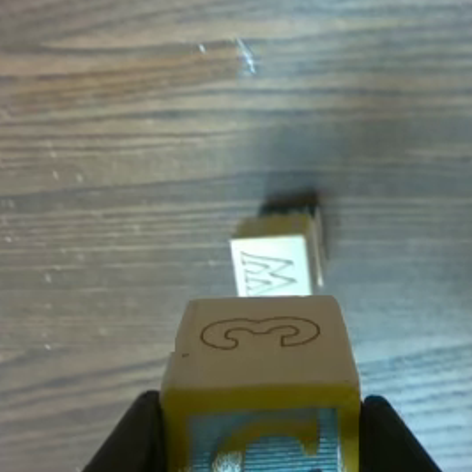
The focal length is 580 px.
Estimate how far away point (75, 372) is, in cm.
32.3
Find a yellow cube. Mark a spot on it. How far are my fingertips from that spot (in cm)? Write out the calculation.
Where the fingertips would meet: at (281, 425), depth ≈ 9.5 cm
Yellow cube: at (262, 375), depth ≈ 8.5 cm
Forward = object depth - fingertip depth = 8.5 - 9.5 = -1.0 cm
Right of the fingertips ≈ -0.3 cm
Down from the fingertips ≈ -1.1 cm
Straight-line distance = √(forward² + right² + down²) = √((-1.0)² + (-0.3)² + (-1.1)²) = 1.5 cm
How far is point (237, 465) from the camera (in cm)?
8.2
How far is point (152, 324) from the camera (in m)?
0.308
